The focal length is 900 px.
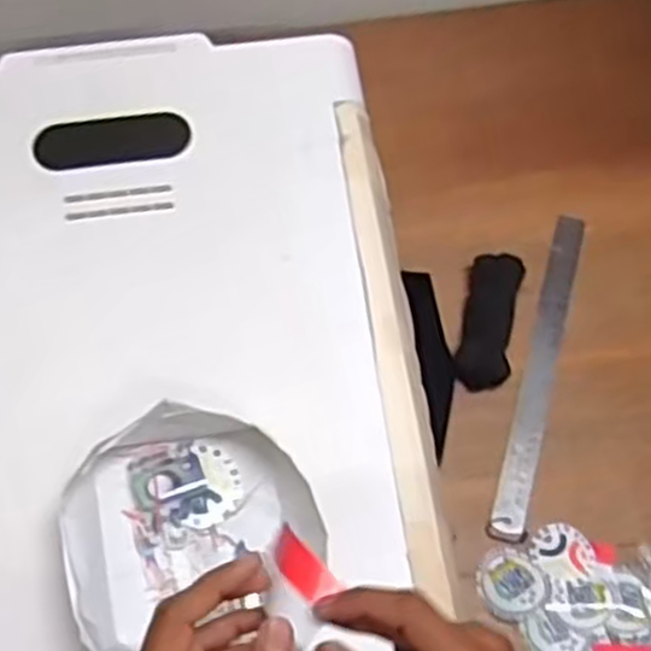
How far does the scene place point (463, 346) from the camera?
855 millimetres

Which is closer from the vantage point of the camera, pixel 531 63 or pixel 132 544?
pixel 132 544

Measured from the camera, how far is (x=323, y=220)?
0.70 metres

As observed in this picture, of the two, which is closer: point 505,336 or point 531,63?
point 505,336

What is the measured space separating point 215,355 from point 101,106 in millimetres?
226

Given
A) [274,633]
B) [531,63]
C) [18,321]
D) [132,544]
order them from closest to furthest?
[274,633] → [132,544] → [18,321] → [531,63]

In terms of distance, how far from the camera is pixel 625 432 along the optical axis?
0.84m

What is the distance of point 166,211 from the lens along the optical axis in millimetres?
706

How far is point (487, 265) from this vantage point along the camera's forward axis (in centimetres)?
86.4

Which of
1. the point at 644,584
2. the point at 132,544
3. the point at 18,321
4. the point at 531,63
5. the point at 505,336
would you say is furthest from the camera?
the point at 531,63

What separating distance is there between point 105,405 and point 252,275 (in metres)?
0.15

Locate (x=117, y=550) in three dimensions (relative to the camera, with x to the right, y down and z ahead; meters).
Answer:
(-0.139, 0.150, 0.577)

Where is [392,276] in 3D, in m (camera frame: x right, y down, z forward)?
(0.049, -0.034, 0.699)

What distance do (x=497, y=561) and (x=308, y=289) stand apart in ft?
0.96

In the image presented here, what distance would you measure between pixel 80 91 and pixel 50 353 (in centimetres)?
22.1

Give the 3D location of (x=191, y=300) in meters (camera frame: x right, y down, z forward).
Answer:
(-0.103, -0.017, 0.687)

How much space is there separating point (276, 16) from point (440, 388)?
658mm

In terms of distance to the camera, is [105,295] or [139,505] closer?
[139,505]

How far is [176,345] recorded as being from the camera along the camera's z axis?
67.5cm

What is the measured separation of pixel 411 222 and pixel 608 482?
30.9 centimetres

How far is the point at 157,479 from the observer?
1.948ft

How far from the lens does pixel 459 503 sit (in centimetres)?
79.9

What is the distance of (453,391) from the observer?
84.4 cm
